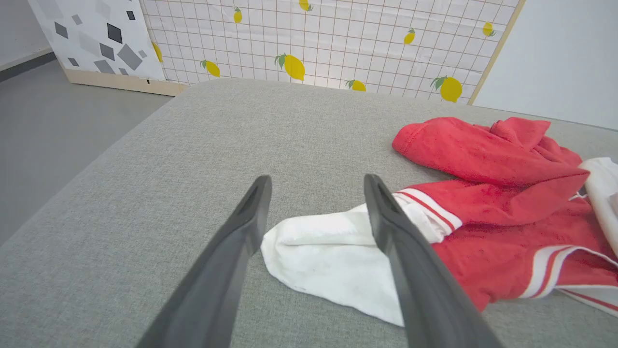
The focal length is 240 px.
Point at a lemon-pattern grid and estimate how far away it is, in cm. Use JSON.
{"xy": [400, 47], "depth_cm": 78.9}
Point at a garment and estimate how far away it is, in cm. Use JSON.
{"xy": [507, 223], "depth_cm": 17.3}
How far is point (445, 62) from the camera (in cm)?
79.5
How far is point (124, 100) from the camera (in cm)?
101.6
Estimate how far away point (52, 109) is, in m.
0.945
